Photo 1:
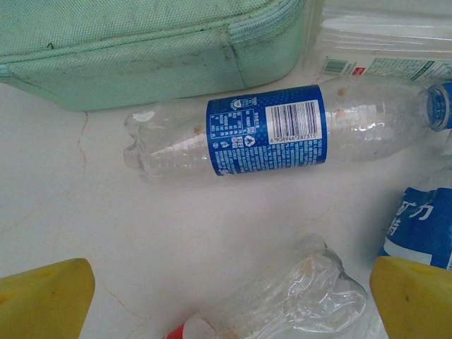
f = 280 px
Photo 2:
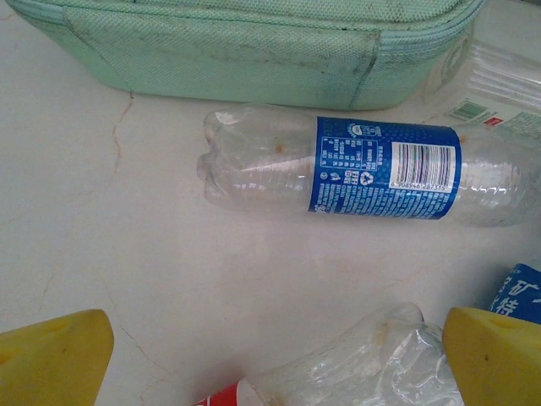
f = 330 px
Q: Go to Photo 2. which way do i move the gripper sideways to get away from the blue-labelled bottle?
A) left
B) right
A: A
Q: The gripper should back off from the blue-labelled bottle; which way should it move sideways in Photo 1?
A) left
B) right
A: A
